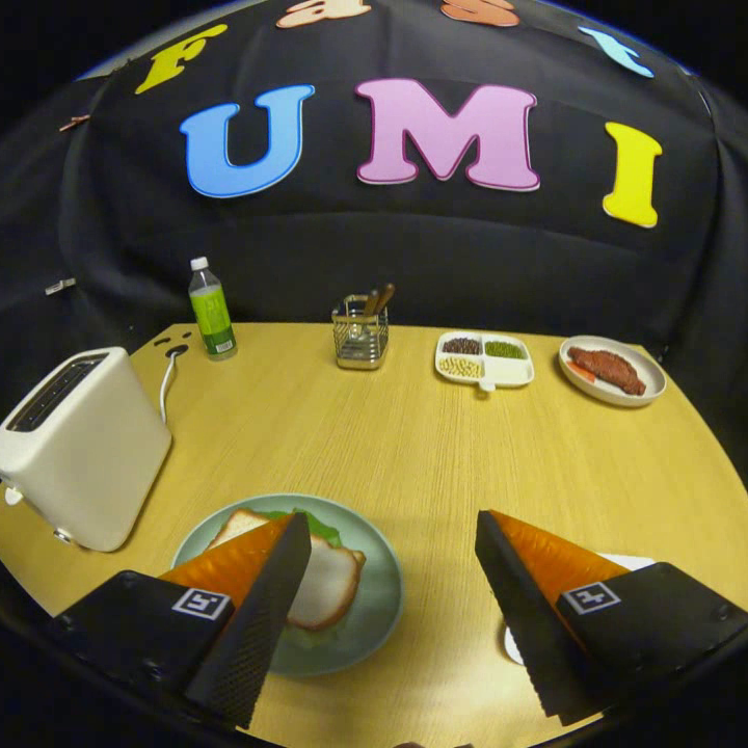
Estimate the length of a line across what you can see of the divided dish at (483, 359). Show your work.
Actual size ≈ 15.7 cm
Opposite edges: (434, 360), (532, 363)
Size in the image = √((532 - 434)² + (363 - 360)²) = 98 px
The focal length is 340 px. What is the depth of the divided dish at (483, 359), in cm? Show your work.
Depth = focal length × actual size / size in the image = 340 × 15.7 / 98 = 54.5 cm
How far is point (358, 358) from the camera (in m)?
0.529
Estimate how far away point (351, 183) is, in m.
0.538
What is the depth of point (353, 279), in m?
0.671
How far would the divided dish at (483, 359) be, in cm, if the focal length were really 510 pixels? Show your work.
Depth = focal length × actual size / size in the image = 510 × 15.7 / 98 = 81.7 cm
